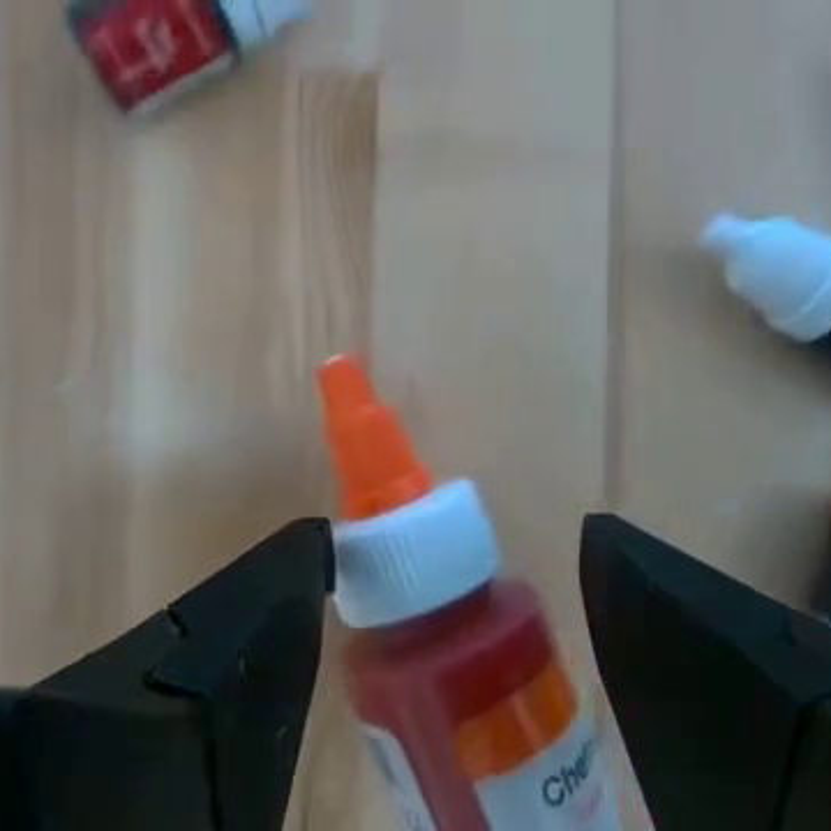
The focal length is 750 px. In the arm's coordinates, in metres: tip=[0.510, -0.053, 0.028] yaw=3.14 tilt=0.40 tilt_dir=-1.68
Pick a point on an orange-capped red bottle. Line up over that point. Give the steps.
Orange-capped red bottle: pixel (432, 624)
Spot straight below the gripper: (456, 551)
Offset right in the picture ≈ -0.004 m
Offset up in the picture ≈ -0.011 m
Picture right, in the arm's axes = (cos(yaw), sin(yaw)) = (cos(3.14), sin(3.14)) = (-1.000, 0.002)
Picture up, in the arm's axes = (-sin(yaw), cos(yaw)) = (-0.002, -1.000)
Move = offset right · picture right + offset up · picture up = -0.004 · (-1.000, 0.002) + (-0.011) · (-0.002, -1.000) = (0.004, 0.011) m
New position = tip + move = (0.510, -0.053) + (0.004, 0.011) = (0.514, -0.042) m
Length of the move = √(0.004² + 0.011²) = 0.012 m
Lined up before the move (within 0.02 m)? 0.012 < 0.02, so yes
